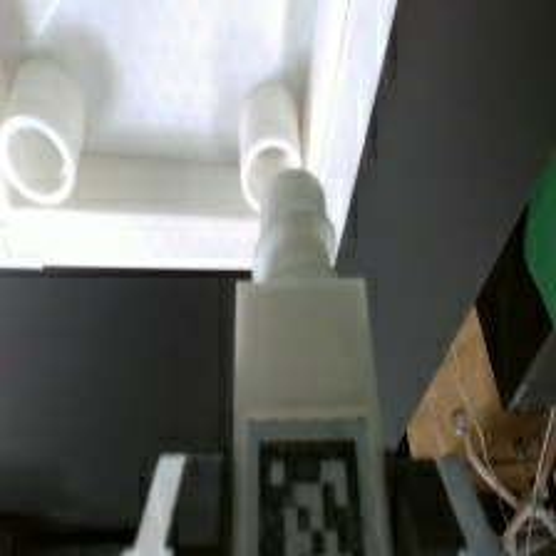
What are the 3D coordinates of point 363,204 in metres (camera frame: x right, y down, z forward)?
(0.056, -0.026, 0.267)

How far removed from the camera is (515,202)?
282 mm

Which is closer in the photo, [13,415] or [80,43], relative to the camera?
[80,43]

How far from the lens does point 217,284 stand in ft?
0.952

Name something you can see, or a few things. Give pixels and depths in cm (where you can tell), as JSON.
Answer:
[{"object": "panel", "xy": [174, 187], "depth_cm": 22.1}, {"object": "leg", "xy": [301, 348]}]

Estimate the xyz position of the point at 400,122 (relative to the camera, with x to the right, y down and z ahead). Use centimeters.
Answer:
(7.2, -5.1, 23.7)

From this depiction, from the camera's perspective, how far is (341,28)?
17.1 centimetres

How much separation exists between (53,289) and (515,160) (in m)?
0.318

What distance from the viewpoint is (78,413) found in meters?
0.356

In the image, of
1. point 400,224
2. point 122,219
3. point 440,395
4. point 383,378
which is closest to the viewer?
point 122,219

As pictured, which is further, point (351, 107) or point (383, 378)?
point (383, 378)

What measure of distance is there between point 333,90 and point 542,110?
0.149 meters

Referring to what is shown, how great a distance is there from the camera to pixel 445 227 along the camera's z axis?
0.286m

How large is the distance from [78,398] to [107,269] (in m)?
0.111

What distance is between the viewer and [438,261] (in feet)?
0.999

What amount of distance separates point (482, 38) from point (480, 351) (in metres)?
1.707

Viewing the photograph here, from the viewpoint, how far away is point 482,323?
1192 millimetres

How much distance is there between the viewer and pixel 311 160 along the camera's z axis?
20.5 centimetres
